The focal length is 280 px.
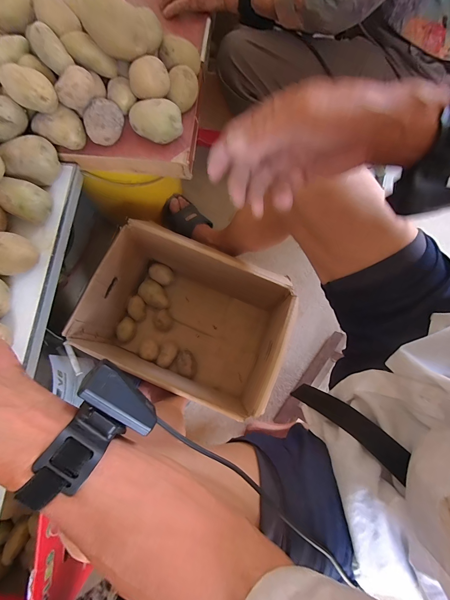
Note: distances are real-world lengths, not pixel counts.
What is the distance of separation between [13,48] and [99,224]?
45.7 cm

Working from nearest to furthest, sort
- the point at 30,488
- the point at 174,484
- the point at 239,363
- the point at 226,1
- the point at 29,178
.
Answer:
the point at 30,488 < the point at 174,484 < the point at 29,178 < the point at 226,1 < the point at 239,363

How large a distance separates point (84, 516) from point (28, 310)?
31.0 cm

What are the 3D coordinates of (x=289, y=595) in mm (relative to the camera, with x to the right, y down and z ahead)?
(44, 203, 193)

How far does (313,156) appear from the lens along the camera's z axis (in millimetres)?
257

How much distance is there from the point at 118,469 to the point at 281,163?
306mm

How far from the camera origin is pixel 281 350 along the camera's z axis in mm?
790

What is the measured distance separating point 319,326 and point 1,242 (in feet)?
2.378

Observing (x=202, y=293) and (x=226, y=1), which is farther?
(x=202, y=293)

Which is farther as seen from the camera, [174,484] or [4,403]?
[174,484]

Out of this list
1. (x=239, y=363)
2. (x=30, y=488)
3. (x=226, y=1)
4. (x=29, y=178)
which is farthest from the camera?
(x=239, y=363)

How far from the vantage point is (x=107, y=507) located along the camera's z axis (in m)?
0.200

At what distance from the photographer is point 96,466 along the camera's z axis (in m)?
0.209

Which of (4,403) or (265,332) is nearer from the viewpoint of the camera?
(4,403)

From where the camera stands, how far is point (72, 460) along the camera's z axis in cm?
19.8

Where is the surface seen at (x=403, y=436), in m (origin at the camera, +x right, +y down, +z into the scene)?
(0.208, 0.159, 0.326)

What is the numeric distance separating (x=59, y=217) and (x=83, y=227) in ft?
1.350

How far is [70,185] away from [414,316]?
0.544 m

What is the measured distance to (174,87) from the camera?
0.433m

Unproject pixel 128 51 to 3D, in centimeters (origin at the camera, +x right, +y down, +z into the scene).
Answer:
(-13.7, -35.1, 39.7)

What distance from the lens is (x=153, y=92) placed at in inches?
16.49

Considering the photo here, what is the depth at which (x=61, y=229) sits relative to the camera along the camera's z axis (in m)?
0.442

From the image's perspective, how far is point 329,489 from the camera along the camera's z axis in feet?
1.041
